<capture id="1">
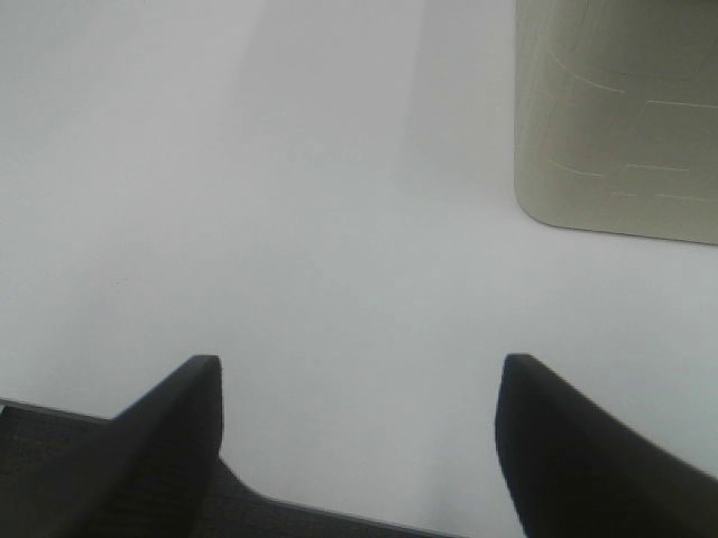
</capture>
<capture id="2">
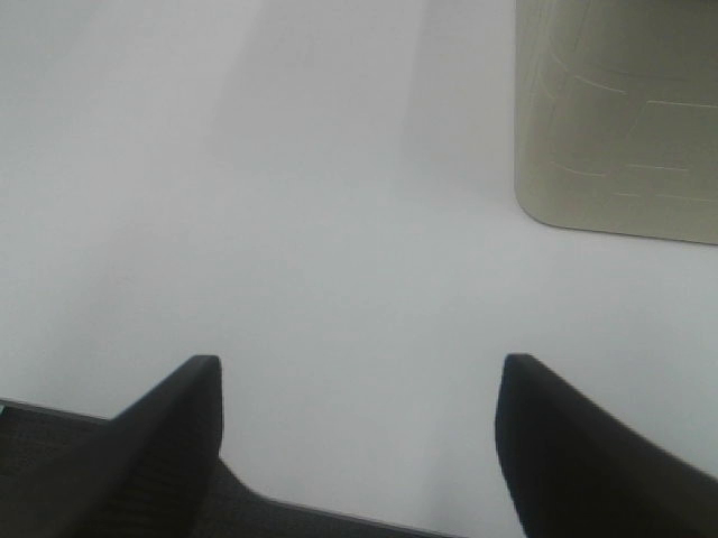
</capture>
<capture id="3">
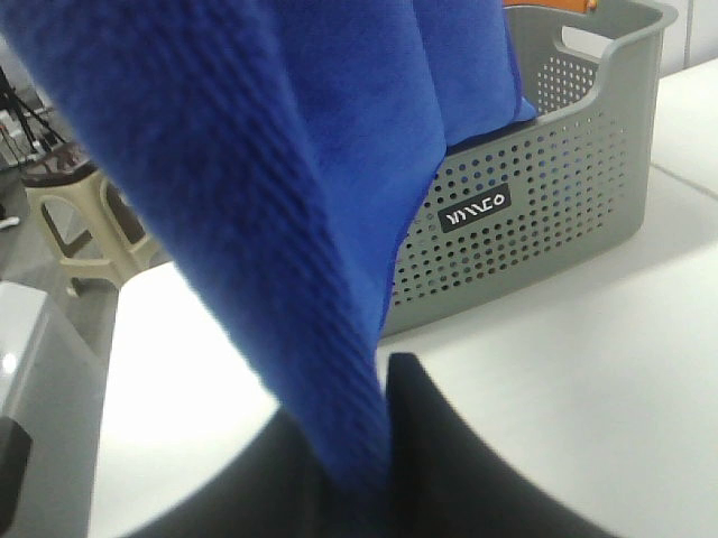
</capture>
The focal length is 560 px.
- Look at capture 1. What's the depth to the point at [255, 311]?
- 36.2 cm from the camera.
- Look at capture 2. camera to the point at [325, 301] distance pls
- 36.5 cm from the camera.
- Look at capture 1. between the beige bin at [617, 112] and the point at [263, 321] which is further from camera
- The point at [263, 321] is farther.
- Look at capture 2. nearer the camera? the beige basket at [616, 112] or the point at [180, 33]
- The beige basket at [616, 112], by the look of it.
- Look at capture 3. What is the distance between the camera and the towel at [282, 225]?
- Looks like 6.8 cm.
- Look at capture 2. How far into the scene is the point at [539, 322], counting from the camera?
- 35.7 cm.
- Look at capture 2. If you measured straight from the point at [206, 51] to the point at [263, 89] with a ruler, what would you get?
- 7.2 cm
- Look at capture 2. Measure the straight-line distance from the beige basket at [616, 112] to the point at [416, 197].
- Around 15.0 cm, point to point.
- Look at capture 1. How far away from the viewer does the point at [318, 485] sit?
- Roughly 30.6 cm.
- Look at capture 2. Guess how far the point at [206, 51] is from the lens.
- About 49.7 cm from the camera.
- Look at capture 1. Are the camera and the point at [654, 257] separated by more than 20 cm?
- Yes.
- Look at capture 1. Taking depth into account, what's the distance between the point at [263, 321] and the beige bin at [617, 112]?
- I'd say 23.8 cm.
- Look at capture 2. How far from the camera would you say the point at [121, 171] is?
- Roughly 42.5 cm.
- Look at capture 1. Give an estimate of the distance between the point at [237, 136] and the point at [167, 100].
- Around 7.3 cm.
